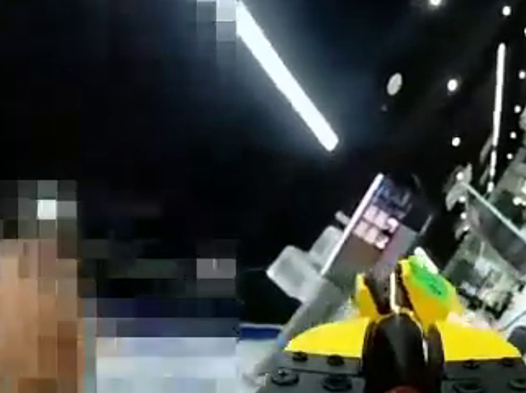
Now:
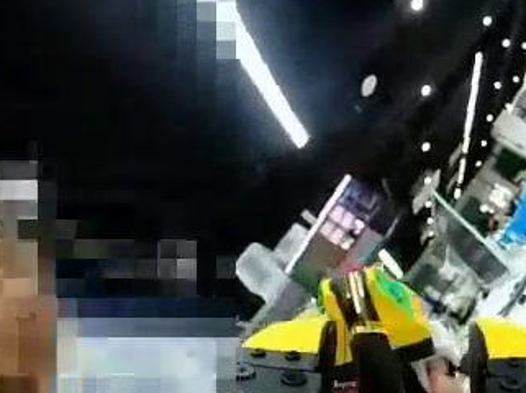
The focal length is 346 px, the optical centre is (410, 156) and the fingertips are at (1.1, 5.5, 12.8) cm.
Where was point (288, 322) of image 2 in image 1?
[328, 324]
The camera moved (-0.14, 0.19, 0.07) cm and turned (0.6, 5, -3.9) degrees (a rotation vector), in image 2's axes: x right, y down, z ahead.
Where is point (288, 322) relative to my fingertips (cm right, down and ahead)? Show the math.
In image 1: (328, 324)
Lens distortion: too large to triangulate
Estimated depth ~ 9.9 cm
Right of the camera ~ -4.0 cm
Down from the camera ~ 5.4 cm
From the fingertips = (right, down, depth) - fingertips = (-4.0, 5.4, 9.9) - (1.1, 5.5, 12.8) = (-5.1, -0.1, -2.9) cm
Between the fingers? no
